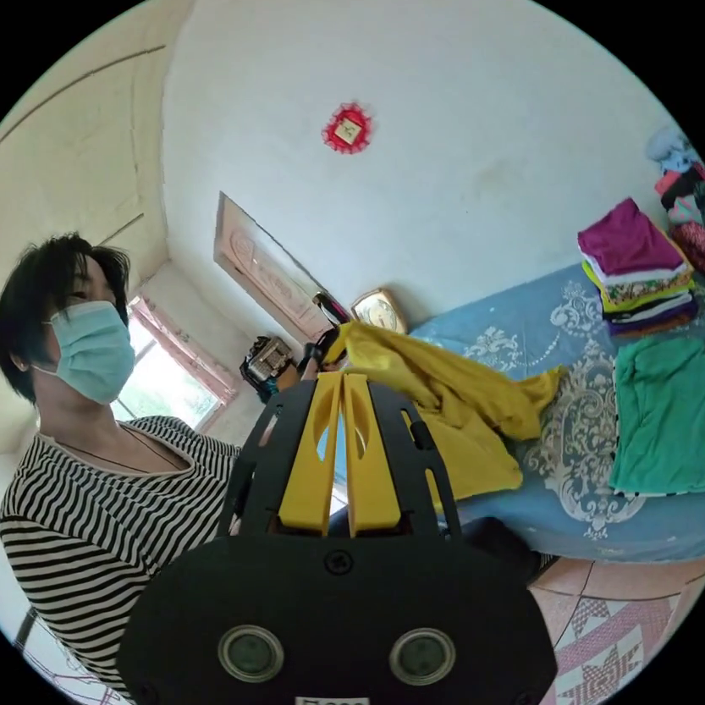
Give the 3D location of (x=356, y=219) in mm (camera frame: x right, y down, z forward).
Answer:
(33, -843, 1391)

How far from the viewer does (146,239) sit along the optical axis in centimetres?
250.2

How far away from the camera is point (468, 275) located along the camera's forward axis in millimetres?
1265

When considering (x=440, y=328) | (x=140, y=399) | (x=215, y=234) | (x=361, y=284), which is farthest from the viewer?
(x=140, y=399)

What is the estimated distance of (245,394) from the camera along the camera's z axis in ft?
11.554

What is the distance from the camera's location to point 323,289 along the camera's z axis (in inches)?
81.41

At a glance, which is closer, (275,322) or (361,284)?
(361,284)

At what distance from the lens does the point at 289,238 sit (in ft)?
5.863

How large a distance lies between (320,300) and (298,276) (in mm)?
329

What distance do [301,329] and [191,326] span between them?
6.327ft

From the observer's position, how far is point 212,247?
2.421 metres

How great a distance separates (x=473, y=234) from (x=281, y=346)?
2672 millimetres

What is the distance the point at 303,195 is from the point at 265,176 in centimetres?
36.6

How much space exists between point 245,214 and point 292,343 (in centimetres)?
171.0

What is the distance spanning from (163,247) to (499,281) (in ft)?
14.672

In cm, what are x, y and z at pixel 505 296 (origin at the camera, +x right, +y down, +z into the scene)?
(82.9, -31.9, 113.0)

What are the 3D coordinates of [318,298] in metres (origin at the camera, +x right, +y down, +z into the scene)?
(-0.300, -0.489, 2.098)

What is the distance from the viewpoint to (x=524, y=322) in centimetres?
89.7

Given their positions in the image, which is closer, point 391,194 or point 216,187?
point 391,194

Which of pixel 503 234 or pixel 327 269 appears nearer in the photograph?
pixel 503 234

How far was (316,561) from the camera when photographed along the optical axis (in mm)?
39

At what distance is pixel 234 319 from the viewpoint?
11.606 feet

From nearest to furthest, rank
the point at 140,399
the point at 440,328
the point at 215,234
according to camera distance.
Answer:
the point at 440,328 < the point at 215,234 < the point at 140,399
